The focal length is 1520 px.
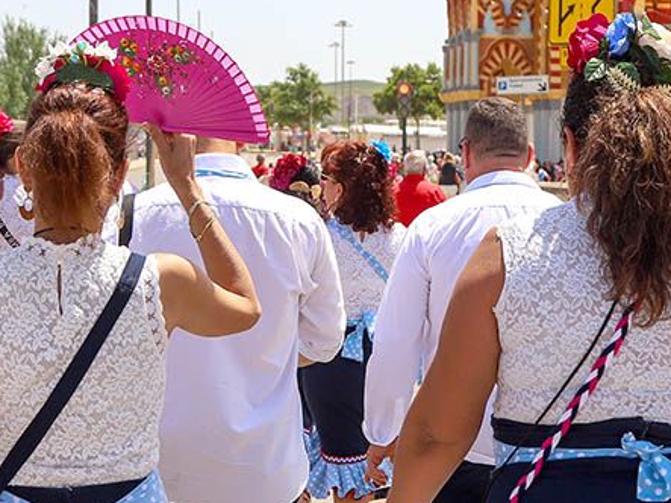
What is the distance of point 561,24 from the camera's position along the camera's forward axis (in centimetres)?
1552

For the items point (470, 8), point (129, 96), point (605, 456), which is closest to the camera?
point (605, 456)

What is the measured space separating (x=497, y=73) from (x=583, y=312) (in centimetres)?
4309

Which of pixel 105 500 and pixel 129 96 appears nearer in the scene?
pixel 105 500

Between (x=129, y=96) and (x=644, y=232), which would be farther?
(x=129, y=96)

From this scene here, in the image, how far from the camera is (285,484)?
463cm

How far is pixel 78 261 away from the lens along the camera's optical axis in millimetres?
3373

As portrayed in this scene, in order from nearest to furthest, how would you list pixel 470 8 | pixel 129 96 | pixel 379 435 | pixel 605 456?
pixel 605 456, pixel 129 96, pixel 379 435, pixel 470 8

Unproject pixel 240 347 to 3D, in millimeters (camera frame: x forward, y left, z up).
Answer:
(4624, 280, -284)

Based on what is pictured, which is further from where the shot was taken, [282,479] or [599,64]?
[282,479]

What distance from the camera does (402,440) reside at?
10.7ft

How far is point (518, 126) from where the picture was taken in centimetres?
507

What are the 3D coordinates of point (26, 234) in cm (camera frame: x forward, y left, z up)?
(616, 121, 7)

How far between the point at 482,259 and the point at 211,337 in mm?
1152

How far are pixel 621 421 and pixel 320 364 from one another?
13.4 ft

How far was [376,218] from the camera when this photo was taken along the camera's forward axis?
727 cm

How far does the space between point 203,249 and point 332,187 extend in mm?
3483

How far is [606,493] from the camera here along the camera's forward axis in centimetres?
301

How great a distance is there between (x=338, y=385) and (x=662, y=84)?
3.60 metres

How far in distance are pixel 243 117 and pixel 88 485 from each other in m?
1.39

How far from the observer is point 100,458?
3373 mm

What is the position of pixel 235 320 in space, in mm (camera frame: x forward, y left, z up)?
(3740, 238, -164)

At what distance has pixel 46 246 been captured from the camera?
133 inches
